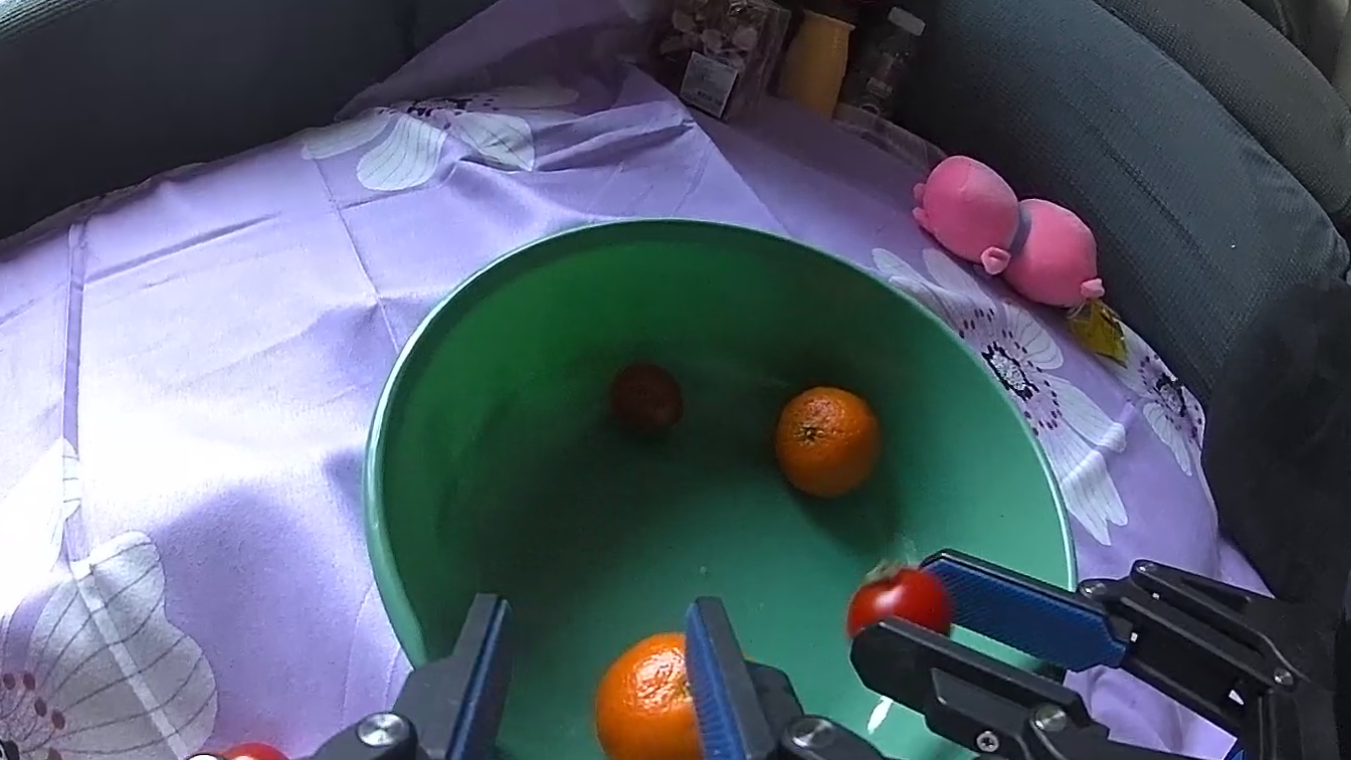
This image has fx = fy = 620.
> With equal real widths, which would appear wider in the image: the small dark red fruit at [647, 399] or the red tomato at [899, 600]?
the red tomato
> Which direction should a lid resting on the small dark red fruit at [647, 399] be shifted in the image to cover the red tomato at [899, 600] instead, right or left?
right
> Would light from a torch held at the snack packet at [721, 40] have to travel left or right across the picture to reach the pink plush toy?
right
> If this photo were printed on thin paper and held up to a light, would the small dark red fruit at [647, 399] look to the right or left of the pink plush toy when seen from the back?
right
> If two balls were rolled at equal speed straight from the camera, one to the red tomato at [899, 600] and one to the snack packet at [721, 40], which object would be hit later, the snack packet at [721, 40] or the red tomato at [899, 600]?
the snack packet
